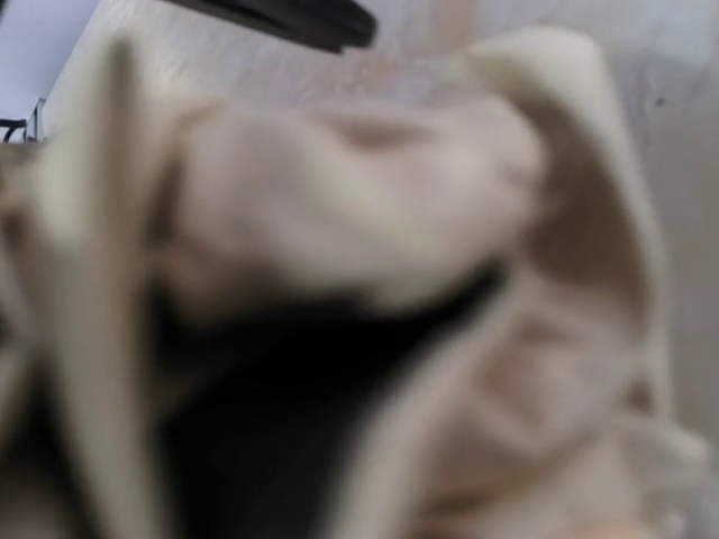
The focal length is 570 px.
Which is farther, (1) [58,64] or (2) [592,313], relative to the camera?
(1) [58,64]

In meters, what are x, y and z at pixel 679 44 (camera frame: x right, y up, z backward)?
(0.059, 0.041, -0.091)

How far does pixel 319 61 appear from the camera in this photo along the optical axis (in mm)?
176

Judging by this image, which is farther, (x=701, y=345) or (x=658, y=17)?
(x=658, y=17)

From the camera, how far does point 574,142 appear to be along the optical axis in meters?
0.097

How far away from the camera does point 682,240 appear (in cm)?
8.2

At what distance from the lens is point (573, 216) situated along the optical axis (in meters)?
0.093

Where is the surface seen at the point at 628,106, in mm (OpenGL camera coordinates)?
(50, 30, -95)

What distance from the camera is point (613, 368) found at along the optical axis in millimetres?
81

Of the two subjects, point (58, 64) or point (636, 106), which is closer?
point (636, 106)

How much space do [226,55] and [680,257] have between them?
8.06 inches

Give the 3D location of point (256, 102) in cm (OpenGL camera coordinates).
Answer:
(-3.4, 5.9, -19.7)

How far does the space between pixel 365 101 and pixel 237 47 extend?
0.103m

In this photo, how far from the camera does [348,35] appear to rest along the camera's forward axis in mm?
94

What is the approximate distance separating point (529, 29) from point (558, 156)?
3.8 cm

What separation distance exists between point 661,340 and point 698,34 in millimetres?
56

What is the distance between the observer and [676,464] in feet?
0.237

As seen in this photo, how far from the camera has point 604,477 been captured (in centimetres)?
7.5

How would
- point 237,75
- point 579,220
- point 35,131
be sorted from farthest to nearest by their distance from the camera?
point 35,131 → point 237,75 → point 579,220

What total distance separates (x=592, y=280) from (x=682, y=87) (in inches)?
1.50

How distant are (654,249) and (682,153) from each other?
17 mm

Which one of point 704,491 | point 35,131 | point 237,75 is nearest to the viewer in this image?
point 704,491

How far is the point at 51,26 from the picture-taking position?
590mm
